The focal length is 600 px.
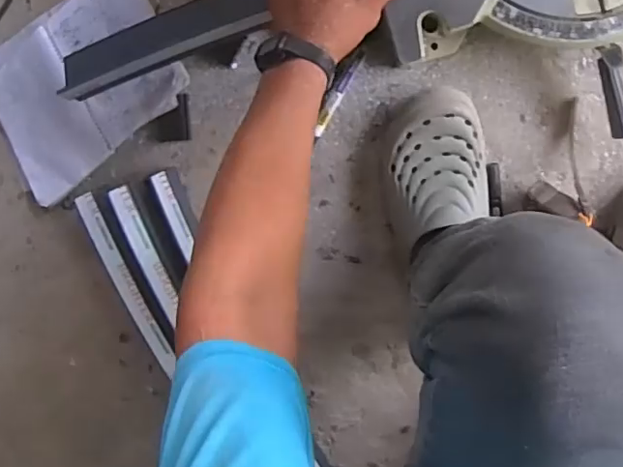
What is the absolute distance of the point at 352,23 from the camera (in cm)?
50.4

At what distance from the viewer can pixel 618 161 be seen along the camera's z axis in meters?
0.66

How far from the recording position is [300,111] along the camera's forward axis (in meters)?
0.46

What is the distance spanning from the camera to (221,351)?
33.7 centimetres

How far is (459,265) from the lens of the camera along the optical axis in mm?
293

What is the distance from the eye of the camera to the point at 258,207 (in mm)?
413

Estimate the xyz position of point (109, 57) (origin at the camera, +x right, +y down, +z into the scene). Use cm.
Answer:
(-22.3, -17.0, 58.4)

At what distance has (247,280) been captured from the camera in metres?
0.39

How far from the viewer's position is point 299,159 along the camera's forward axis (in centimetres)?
45.7

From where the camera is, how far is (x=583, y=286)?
230mm

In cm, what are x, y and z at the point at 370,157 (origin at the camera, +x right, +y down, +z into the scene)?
(6.9, -8.9, 69.5)

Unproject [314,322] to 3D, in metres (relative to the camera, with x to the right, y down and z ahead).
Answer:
(0.000, 0.114, 0.771)
